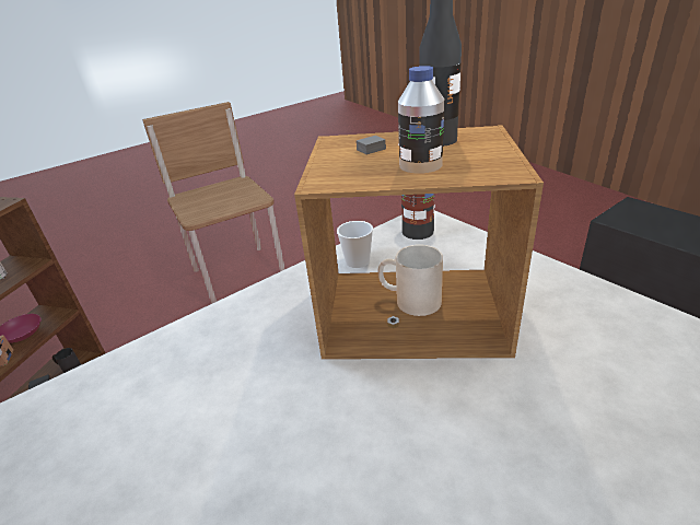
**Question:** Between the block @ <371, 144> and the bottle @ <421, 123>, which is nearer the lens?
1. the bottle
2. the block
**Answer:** 1.

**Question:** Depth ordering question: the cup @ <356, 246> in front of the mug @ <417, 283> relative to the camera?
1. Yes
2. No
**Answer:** 2.

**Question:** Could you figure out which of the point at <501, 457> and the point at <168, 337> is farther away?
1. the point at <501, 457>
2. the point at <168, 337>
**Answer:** 2.

